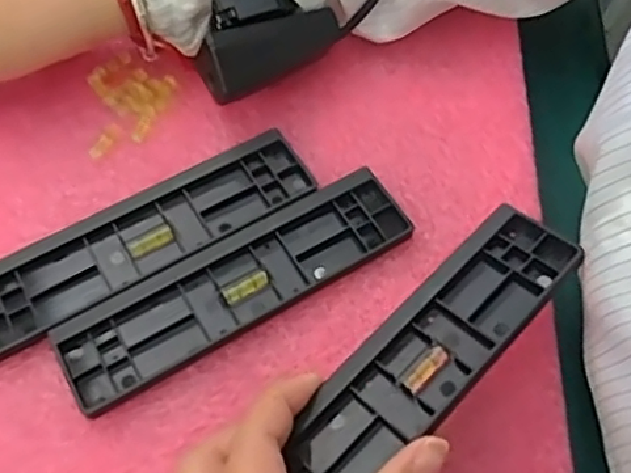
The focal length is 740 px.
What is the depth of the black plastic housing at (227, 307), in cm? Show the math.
Opposite edges: (68, 379), (391, 196)
Physical size ≈ 16.4 cm
Apparent size = √((391 - 68)² + (379 - 196)²) = 371 px
Distance = focal length × physical size / apparent size = 740 × 16.4 / 371 = 32.7 cm
